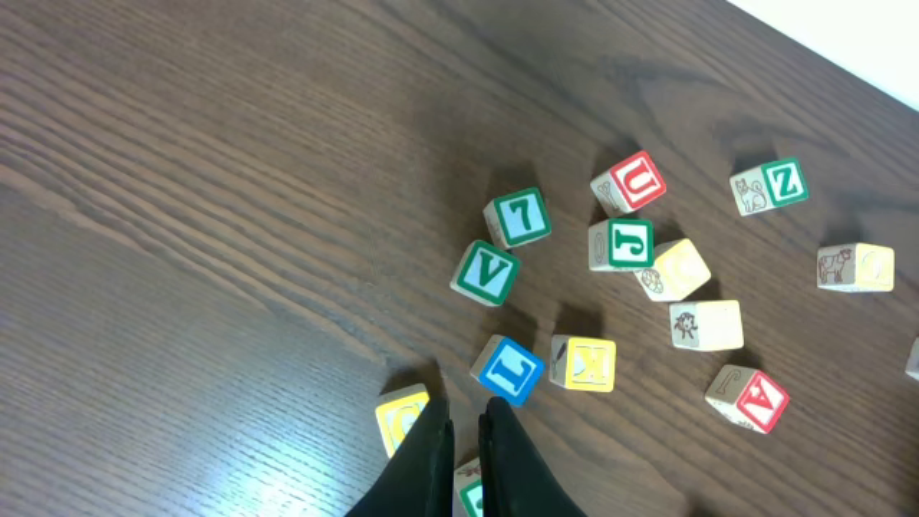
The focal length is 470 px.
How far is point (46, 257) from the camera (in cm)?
26.4
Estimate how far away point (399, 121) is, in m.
0.30
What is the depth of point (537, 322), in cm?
30.3
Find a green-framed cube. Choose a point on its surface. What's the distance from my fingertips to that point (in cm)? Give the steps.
Where the fingertips would meet: pixel (458, 424), depth ≈ 9.5 cm
Green-framed cube: pixel (514, 213), depth ≈ 27.7 cm
Ahead = object depth - fingertip depth = 27.7 - 9.5 = 18.2 cm
Right of the fingertips ≈ 3.2 cm
Down from the fingertips ≈ -6.1 cm
Distance = sqrt(ahead^2 + right^2 + down^2) = sqrt(18.2^2 + 3.2^2 + (-6.1)^2) = 19.5 cm
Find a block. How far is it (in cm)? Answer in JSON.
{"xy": [744, 394], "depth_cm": 28.8}
